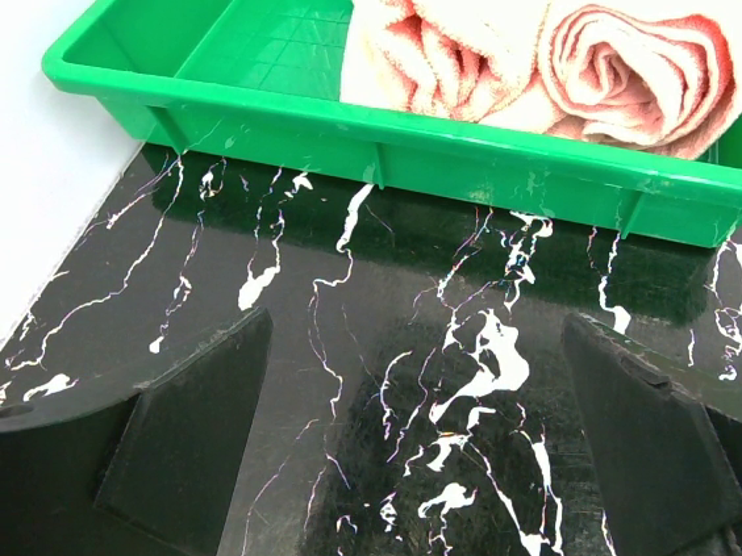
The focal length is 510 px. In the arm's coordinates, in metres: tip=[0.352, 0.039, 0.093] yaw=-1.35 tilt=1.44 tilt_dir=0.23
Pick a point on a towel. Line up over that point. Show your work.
Towel: pixel (655, 40)
Spot straight below the gripper: (431, 416)
Gap right in the image ≈ 0.098 m
Gap up in the image ≈ 0.129 m
Image right, in the arm's axes = (cos(yaw), sin(yaw)) = (cos(-1.35), sin(-1.35)) = (0.219, -0.976)
Image up, in the arm's axes = (-sin(yaw), cos(yaw)) = (0.976, 0.219)
Move = gap right × image right + gap up × image up = 0.098 × (0.219, -0.976) + 0.129 × (0.976, 0.219) = (0.147, -0.067) m
Target = tip + move = (0.352, 0.039) + (0.147, -0.067) = (0.499, -0.028) m
Distance to move = √(0.147² + (-0.067)²) = 0.162 m
Lined up before the move (within 0.02 m)? 0.162 ≥ 0.02, so no
